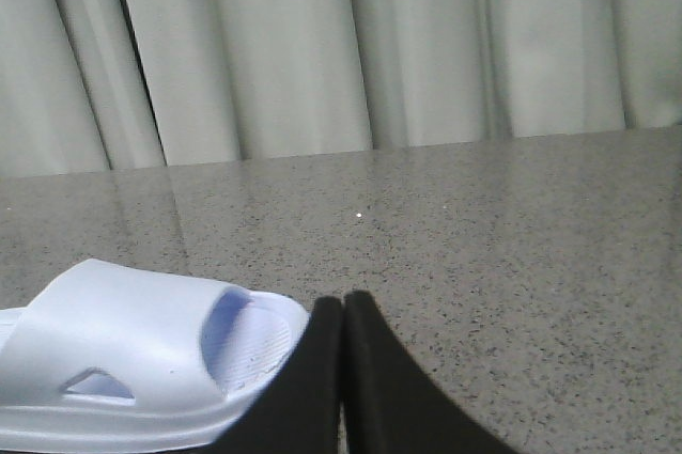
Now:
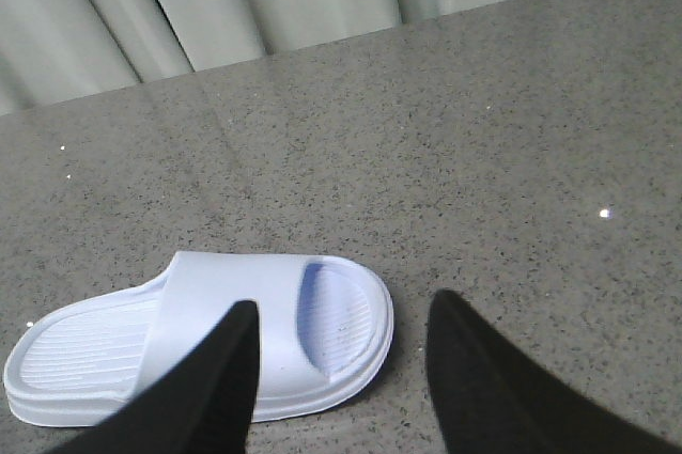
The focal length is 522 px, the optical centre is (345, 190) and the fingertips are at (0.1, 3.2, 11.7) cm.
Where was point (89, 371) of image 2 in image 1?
out of view
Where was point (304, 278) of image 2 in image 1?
[220, 300]
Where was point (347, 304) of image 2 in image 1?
[267, 337]
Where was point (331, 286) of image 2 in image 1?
[253, 322]
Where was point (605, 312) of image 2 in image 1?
[551, 371]
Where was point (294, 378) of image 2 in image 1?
[183, 386]
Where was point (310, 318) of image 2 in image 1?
[221, 351]
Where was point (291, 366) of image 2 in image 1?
[183, 371]
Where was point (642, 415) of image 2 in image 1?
out of view
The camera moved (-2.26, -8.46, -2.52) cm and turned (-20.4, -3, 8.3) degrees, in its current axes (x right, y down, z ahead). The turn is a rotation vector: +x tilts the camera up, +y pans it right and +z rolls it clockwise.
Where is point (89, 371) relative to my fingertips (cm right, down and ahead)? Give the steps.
In image 1: out of view, so can't triangulate
Estimated depth ≈ 30.5 cm
Right of the camera ≈ -14.8 cm
Down from the camera ≈ 10.4 cm
From the fingertips = (right, down, depth) - fingertips = (-14.8, 10.4, 30.5) - (0.1, 3.2, 11.7) = (-14.9, 7.2, 18.8) cm
Would closing now pinch that exact spot? no
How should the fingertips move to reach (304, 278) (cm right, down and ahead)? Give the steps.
In image 1: (220, 300)
Lens distortion: small
Without the rotation = (220, 300) rotated by (20.4, 3, -8.3) degrees = (254, 127)
Shift in y = 127 - 278 = -151 px
Pixels from centre = 127 - 190 = -63 px
Depth = (focal length · move down - pixels from centre · move ahead) / shift = (522 · (-8.46) - (-63) · (-2.52)) / (-151) = (-4416.12 - 158.76) / (-151) = -4574.88 / (-151) = 30.3 cm
Right of the camera = (x - centre x) · depth / focal length = (304 - 345) · 30.3 / 522 = -2.4 cm
Down from the camera = (y - centre y) · depth / focal length = (278 - 190) · 30.3 / 522 = 5.1 cm
From the fingertips = (right, down, depth) - fingertips = (-2.4, 5.1, 30.3) - (0.1, 3.2, 11.7) = (-2.5, 1.9, 18.6) cm
Would closing now pinch that exact spot? no
